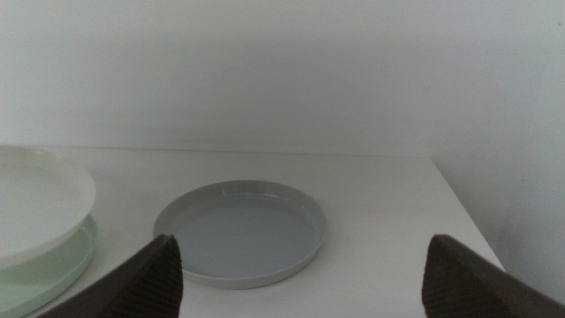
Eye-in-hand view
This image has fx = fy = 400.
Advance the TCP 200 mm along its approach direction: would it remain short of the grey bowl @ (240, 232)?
Yes

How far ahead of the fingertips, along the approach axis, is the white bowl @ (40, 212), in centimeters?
30.3 cm

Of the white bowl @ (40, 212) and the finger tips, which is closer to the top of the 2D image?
The white bowl @ (40, 212)

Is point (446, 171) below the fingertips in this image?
No

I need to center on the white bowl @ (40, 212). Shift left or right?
Left

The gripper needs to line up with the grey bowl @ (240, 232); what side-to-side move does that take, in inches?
Left: 2.1 in

